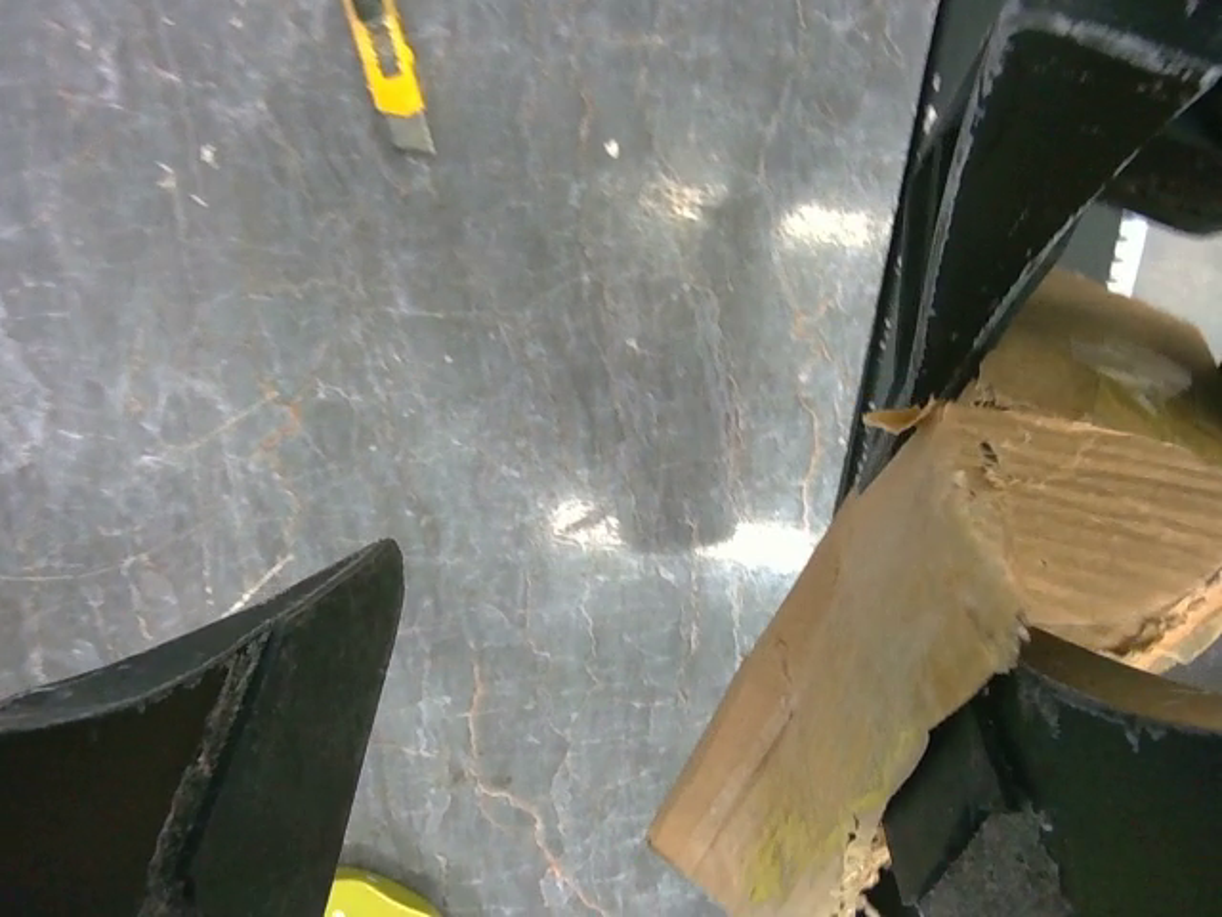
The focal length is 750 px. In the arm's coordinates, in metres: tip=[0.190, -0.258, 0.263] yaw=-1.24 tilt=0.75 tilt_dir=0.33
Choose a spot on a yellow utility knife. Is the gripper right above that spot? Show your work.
Yellow utility knife: pixel (388, 58)
Going straight down, the gripper lands at: (621, 433)
Error right in the picture ~ -0.111 m
Error up in the picture ~ 0.187 m
Picture right, in the arm's axes = (cos(yaw), sin(yaw)) = (cos(-1.24), sin(-1.24)) = (0.325, -0.946)
Picture up, in the arm's axes = (-sin(yaw), cos(yaw)) = (0.946, 0.325)
Move = error right * picture right + error up * picture up = -0.111 * (0.325, -0.946) + 0.187 * (0.946, 0.325) = (0.141, 0.166) m
Target = tip + move = (0.190, -0.258) + (0.141, 0.166) = (0.331, -0.092) m
Length of the move = sqrt(0.141**2 + 0.166**2) = 0.218 m
Lined up (within 0.02 m)? 0.218 >= 0.02, so no
